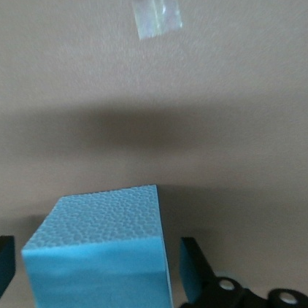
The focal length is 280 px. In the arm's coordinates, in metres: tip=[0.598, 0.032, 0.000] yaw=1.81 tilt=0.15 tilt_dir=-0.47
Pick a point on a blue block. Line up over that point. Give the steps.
Blue block: at (100, 250)
Where the gripper would land: (98, 242)
Offset right in the picture ≈ 0.009 m
Offset up in the picture ≈ 0.025 m (measured in the arm's xy plane; from this camera angle, the point appears below the landing spot)
Picture right, in the arm's axes = (cos(yaw), sin(yaw)) = (cos(1.81), sin(1.81)) = (-0.237, 0.972)
Picture up, in the arm's axes = (-sin(yaw), cos(yaw)) = (-0.972, -0.237)
Move = offset right · picture right + offset up · picture up = 0.009 · (-0.237, 0.972) + 0.025 · (-0.972, -0.237) = (-0.026, 0.003) m
Goal = tip + move = (0.598, 0.032) + (-0.026, 0.003) = (0.572, 0.035) m
Length of the move = √((-0.026)² + 0.003²) = 0.026 m
Lined up before moving (within 0.02 m)? 0.026 ≥ 0.02, so no
